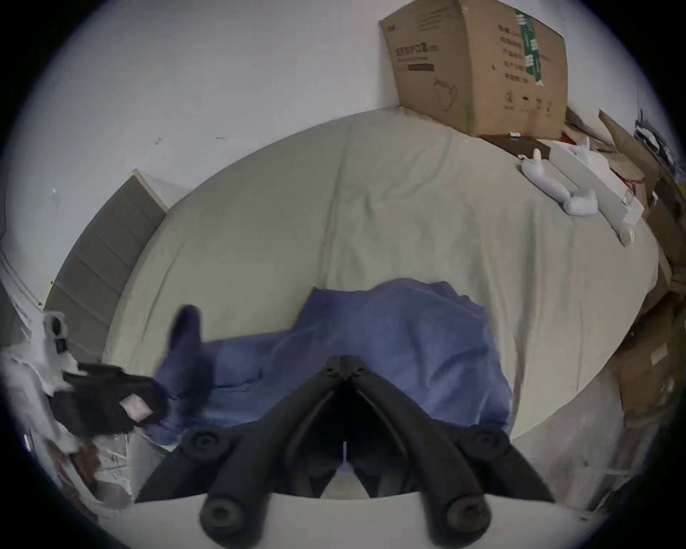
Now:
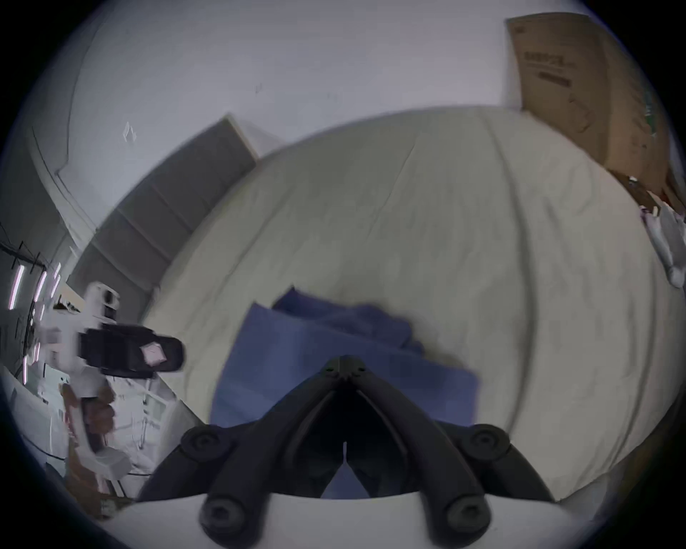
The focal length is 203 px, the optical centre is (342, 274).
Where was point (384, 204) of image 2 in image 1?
[241, 242]
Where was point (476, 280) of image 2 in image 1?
[296, 288]
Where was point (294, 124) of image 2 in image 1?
[194, 170]
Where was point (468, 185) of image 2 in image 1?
[308, 204]
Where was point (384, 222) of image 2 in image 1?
[239, 258]
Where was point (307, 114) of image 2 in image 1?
[203, 158]
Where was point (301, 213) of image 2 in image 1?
[190, 263]
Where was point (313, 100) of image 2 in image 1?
[206, 145]
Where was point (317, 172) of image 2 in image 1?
[204, 220]
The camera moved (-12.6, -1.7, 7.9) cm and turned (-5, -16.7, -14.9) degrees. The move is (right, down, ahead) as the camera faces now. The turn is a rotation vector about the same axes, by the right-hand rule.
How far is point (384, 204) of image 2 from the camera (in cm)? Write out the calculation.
In image 1: (241, 242)
Lens distortion: too large to triangulate
Depth ≈ 31.1 cm
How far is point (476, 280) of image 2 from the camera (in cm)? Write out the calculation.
In image 1: (296, 288)
Lens distortion: too large to triangulate
Depth ≈ 18.6 cm
